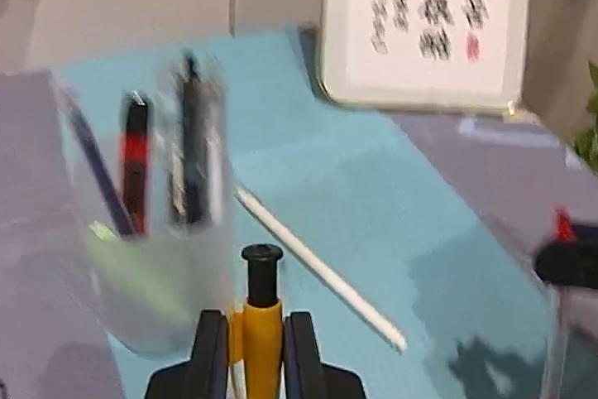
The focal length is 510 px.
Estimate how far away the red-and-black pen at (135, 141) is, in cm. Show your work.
Physical span: about 6.0 cm
Edges: (132, 222), (137, 92)
Span in the image = sqrt((137 - 132)^2 + (222 - 92)^2) = 130 px
Depth = focal length * physical span / span in the image = 510 * 6.0 / 130 = 23.5 cm
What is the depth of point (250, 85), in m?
0.434
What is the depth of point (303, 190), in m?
0.344
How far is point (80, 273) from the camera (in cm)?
28.4
